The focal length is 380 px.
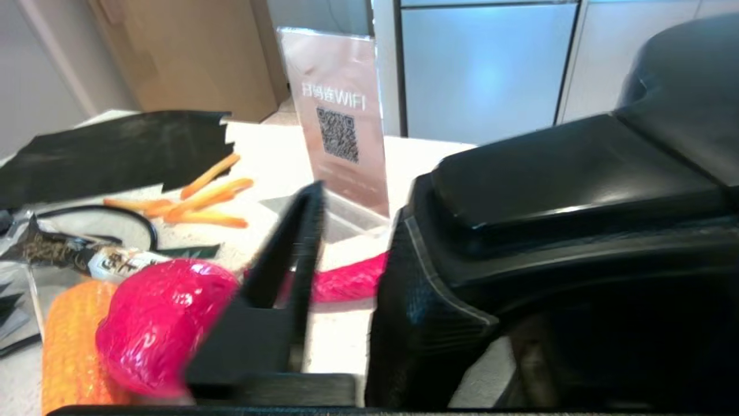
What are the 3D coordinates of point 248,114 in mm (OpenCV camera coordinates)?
(-837, -681, 2541)

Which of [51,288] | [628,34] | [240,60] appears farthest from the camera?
[240,60]

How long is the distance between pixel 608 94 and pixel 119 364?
1686 millimetres

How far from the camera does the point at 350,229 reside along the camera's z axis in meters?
0.345

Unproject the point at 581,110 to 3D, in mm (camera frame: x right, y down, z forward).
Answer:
(842, -418, 1489)

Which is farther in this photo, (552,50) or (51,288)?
(552,50)

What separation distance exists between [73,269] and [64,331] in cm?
9.9

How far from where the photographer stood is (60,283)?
12.44 inches

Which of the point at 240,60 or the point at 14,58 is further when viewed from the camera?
the point at 240,60

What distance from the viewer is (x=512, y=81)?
1.458m

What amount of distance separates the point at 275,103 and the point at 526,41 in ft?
6.383

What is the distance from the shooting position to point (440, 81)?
5.114 feet

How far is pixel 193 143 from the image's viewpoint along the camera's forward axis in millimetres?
520

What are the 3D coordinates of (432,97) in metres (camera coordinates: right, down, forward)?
(0.266, -0.508, 1.619)

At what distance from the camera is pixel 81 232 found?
1.235 feet

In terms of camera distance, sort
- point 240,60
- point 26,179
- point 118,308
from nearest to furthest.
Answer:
1. point 118,308
2. point 26,179
3. point 240,60

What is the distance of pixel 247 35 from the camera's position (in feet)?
7.986

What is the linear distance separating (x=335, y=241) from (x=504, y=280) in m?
0.275

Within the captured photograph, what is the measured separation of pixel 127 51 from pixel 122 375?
2.077 m

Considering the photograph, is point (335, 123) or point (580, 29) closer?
point (335, 123)

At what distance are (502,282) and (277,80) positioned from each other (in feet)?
9.820

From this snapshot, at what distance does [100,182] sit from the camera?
0.452 metres

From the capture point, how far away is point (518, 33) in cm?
133.7
